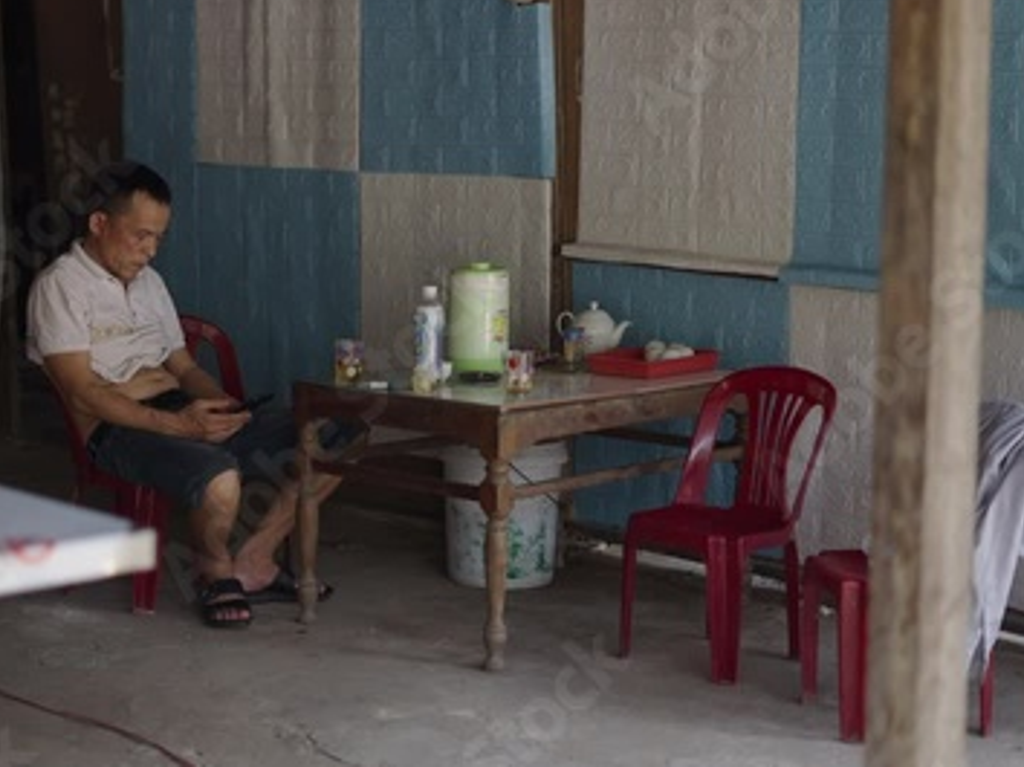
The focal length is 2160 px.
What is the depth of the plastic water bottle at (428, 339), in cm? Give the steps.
Endpoints: (429, 284), (428, 393)
Physical size ≈ 29.0 cm
Size in the image = sqrt((429 - 428)^2 + (393 - 284)^2) = 109 px
Depth = focal length * physical size / size in the image = 2160 * 29.0 / 109 = 574.7 cm
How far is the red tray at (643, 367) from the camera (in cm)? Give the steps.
Endpoints: (585, 362), (718, 362)
Physical size ≈ 37.2 cm
Size in the image = 718 - 585 = 133 px
Depth = focal length * physical size / size in the image = 2160 * 37.2 / 133 = 604.2 cm
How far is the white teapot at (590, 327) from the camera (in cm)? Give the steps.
Endpoints: (562, 311), (618, 345)
Physical size ≈ 19.1 cm
Size in the image = sqrt((618 - 562)^2 + (345 - 311)^2) = 66 px
Depth = focal length * physical size / size in the image = 2160 * 19.1 / 66 = 625.1 cm
